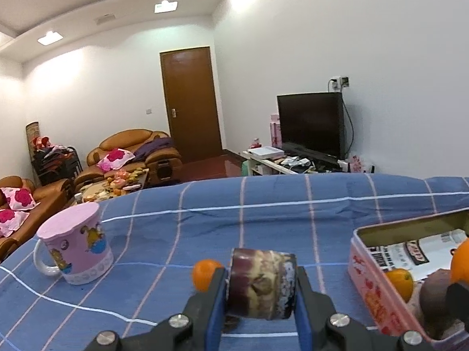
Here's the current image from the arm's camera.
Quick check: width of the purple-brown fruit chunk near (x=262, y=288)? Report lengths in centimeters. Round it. Measured across, the purple-brown fruit chunk near (x=262, y=288) comes to 3 centimeters.
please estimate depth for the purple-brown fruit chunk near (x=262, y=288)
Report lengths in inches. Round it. Relative to the camera, the purple-brown fruit chunk near (x=262, y=288) sits at a depth of 4 inches.
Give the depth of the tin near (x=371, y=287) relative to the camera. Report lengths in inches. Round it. The distance from the camera to the tin near (x=371, y=287) is 7 inches.
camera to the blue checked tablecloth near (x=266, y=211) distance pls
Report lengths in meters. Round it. The camera sees the blue checked tablecloth near (x=266, y=211) at a depth of 0.32 meters.
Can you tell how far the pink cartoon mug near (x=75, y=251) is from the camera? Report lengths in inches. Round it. The pink cartoon mug near (x=75, y=251) lies at roughly 9 inches from the camera.
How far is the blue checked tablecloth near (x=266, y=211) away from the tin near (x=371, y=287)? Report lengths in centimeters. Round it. The vector from the blue checked tablecloth near (x=266, y=211) to the tin near (x=371, y=287) has a length of 17 centimeters.
